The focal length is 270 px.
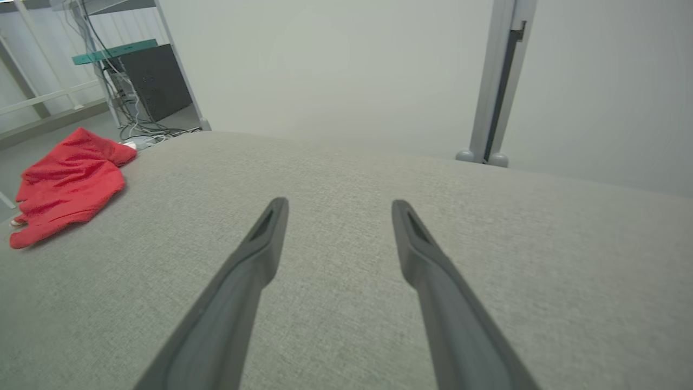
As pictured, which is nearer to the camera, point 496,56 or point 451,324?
point 451,324

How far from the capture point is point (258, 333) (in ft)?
0.575

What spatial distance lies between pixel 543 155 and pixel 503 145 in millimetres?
79

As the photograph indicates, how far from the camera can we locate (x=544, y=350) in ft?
0.486

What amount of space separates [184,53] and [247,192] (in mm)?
840

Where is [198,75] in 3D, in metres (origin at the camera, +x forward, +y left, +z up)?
(0.902, 0.505, 0.402)

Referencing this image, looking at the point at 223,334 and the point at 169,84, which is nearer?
the point at 223,334

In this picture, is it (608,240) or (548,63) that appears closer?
(608,240)

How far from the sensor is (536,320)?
16.2 centimetres

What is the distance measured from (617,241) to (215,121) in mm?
1110

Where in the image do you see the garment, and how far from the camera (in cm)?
[67,183], 35.4 cm

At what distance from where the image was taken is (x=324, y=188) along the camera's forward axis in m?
0.311

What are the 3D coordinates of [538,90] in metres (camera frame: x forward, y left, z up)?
(0.487, -0.364, 0.191)

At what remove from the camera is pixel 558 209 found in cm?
24.8

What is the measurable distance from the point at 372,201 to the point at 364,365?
0.159 m

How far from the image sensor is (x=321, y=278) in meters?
0.205

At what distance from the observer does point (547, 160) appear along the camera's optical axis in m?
0.540

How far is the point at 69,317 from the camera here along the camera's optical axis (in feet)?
0.671
